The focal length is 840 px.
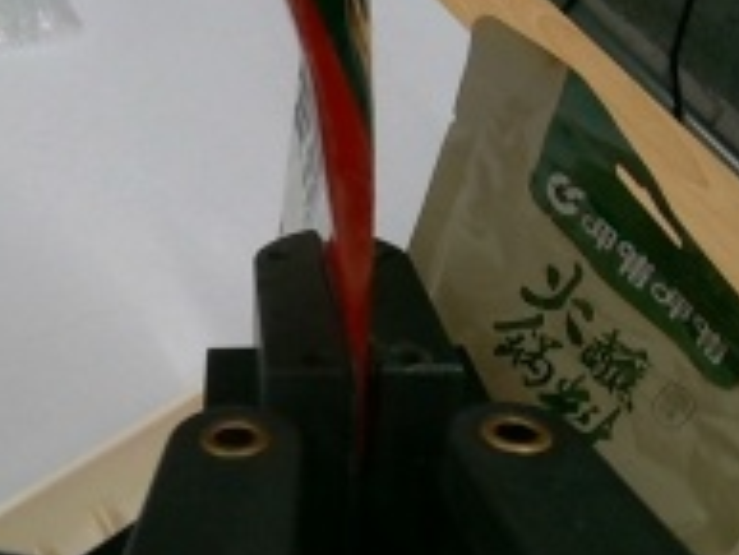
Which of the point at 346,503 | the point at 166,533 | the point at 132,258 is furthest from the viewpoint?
the point at 132,258

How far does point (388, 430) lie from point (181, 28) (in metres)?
0.400

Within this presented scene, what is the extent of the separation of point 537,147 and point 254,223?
0.179m

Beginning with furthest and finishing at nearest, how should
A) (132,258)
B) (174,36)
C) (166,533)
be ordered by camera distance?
(174,36) > (132,258) > (166,533)

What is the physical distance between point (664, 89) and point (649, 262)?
1340 millimetres

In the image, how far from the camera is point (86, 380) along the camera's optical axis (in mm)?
327

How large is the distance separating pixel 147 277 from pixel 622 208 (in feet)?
0.703

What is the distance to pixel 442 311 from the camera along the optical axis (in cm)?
28.1

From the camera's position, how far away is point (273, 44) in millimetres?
439

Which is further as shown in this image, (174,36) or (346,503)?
(174,36)

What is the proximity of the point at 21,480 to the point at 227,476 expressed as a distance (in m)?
0.272

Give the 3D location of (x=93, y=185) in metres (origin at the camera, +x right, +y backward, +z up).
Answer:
(-0.129, -0.377, 0.043)

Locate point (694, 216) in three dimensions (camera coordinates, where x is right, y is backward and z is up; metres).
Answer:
(0.158, -0.432, 0.031)

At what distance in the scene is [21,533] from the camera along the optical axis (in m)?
0.257

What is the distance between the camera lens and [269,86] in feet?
1.390

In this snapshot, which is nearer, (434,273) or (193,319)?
(434,273)

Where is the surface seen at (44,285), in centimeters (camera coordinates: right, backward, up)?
(-14.1, -34.6, -0.4)

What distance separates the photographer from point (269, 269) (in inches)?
3.94

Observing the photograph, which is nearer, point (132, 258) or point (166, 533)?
point (166, 533)

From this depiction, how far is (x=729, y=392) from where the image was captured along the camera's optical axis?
0.209m

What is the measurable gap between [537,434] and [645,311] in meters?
0.157

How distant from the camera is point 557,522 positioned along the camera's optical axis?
6.4 cm

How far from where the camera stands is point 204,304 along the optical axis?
13.89 inches
